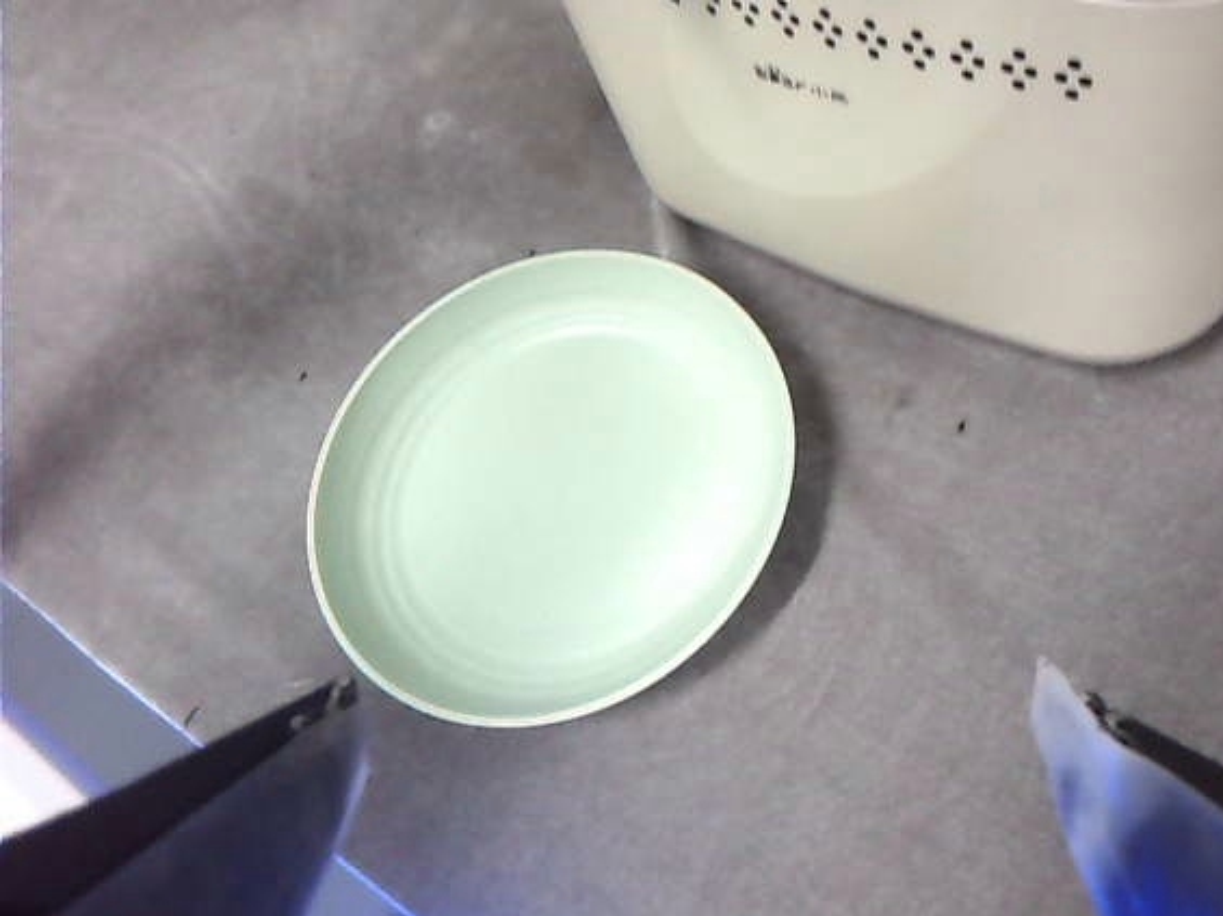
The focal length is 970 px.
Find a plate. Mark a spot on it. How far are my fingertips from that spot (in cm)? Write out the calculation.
Where the fingertips would meet: at (708, 705), depth ≈ 13.4 cm
Plate: at (555, 470), depth ≈ 39.4 cm
Ahead = object depth − fingertip depth = 39.4 − 13.4 = 26.0 cm
Right of the fingertips ≈ -6.2 cm
Down from the fingertips ≈ -4.4 cm
Straight-line distance = √(ahead² + right² + down²) = √(26.0² + (-6.2)² + (-4.4)²) = 27.1 cm
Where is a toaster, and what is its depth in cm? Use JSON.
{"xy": [1050, 174], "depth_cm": 26.9}
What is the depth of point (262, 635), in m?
0.410
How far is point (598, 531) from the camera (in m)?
0.380
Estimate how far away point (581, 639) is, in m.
0.365
